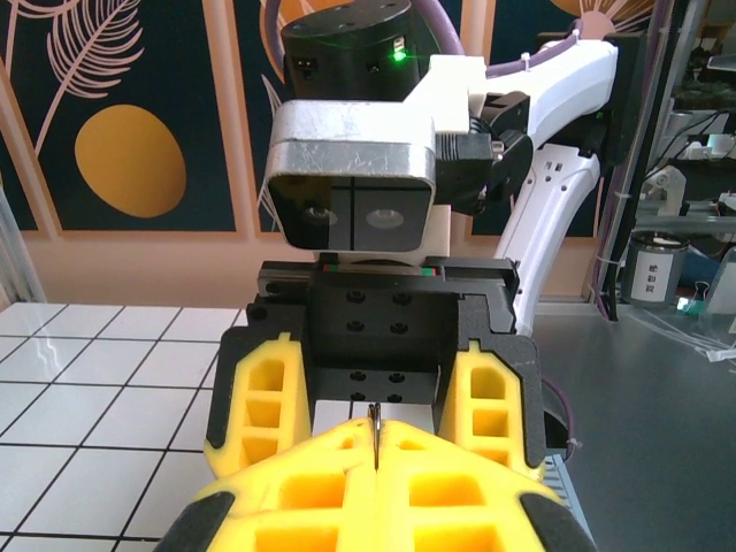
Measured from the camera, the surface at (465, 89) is 12.0 cm away.
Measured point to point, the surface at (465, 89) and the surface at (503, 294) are 7.0 cm apart.
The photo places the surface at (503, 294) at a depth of 15.6 cm.
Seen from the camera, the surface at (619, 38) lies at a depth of 37.8 cm.
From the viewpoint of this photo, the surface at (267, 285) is 16.7 cm away.
